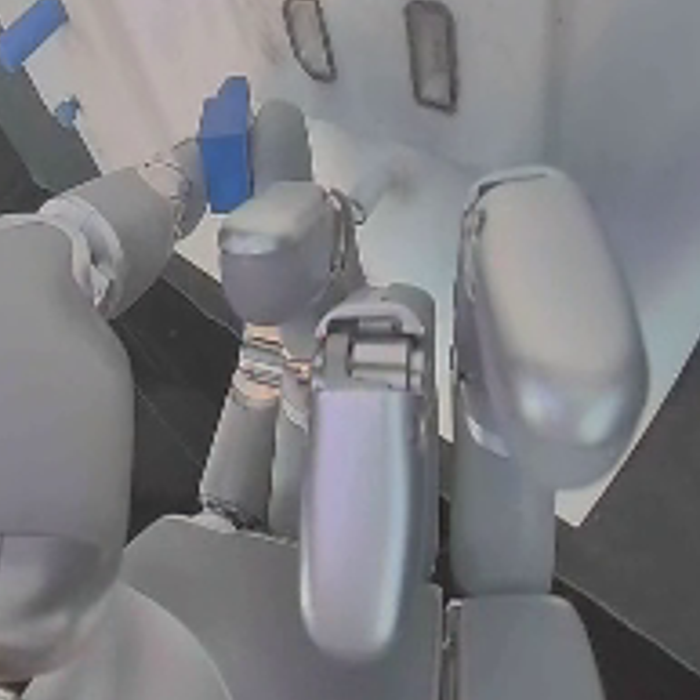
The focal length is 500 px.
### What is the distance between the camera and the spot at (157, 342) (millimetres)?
The spot at (157, 342) sits about 919 mm away.

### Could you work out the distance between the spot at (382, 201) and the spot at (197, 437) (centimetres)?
Looks like 71.6 cm.

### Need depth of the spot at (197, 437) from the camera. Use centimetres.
Its depth is about 81.3 cm.

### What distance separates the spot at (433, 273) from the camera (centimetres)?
Roughly 18.0 cm from the viewpoint.

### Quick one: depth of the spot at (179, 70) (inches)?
That's 7.1 in.

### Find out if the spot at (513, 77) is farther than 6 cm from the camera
Yes.

